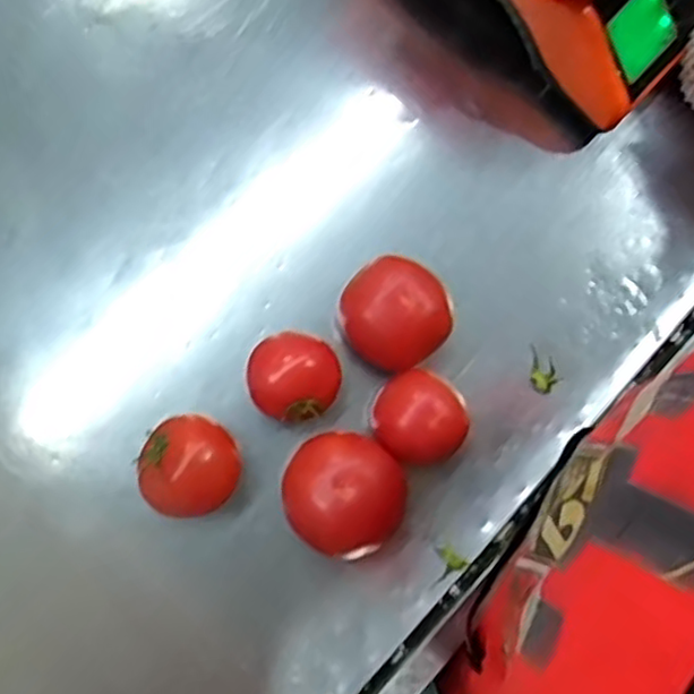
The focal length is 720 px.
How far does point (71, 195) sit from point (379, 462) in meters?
0.311

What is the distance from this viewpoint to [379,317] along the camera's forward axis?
19.62 inches

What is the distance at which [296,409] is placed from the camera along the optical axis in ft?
1.636

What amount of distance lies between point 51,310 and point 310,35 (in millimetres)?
305

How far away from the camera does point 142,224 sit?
545 mm

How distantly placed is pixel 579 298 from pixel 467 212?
0.354 feet

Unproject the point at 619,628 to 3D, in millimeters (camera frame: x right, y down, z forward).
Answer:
(85, 88, 244)

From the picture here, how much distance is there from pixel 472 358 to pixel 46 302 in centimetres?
32.9

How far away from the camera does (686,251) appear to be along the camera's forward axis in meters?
0.585

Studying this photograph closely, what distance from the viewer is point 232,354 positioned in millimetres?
542

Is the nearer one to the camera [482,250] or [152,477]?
[152,477]

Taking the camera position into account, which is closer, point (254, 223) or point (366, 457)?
point (366, 457)

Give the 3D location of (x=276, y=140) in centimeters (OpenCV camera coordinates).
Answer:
(-5.7, -16.6, 56.7)

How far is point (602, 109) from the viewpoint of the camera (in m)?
0.562

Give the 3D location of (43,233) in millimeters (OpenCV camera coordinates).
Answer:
(-237, -88, 538)

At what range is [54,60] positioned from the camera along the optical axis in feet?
1.811

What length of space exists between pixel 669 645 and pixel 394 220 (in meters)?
0.383

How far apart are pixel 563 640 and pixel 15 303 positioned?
0.442 meters

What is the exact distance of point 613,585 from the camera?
0.255 m

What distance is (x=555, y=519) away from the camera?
0.346 m
